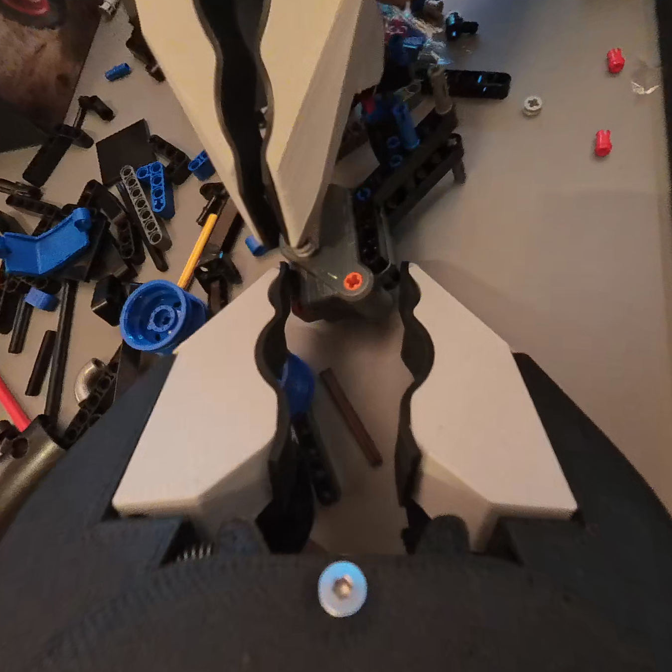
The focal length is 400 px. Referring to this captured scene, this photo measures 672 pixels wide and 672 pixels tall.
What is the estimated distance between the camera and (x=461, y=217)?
0.164 m

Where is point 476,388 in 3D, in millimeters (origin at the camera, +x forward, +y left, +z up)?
(83, -29, -11)

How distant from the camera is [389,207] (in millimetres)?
147

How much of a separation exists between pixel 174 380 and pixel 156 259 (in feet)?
0.409

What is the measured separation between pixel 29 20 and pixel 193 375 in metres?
0.264

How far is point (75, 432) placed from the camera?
17.7 centimetres

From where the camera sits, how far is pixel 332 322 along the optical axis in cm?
16.7

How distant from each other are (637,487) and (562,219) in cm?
12.0

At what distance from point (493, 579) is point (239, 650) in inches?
1.22

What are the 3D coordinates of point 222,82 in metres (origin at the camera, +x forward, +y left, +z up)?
(0.098, 0.029, 0.064)

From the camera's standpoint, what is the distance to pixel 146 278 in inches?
7.73

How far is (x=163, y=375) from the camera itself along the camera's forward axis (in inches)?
3.48

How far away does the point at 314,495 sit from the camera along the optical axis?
151 millimetres

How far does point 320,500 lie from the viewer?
146 mm

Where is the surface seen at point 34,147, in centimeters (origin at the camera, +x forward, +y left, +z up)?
(24.1, 18.3, 11.5)

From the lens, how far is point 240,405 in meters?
0.081

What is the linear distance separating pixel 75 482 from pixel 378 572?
2.00 inches
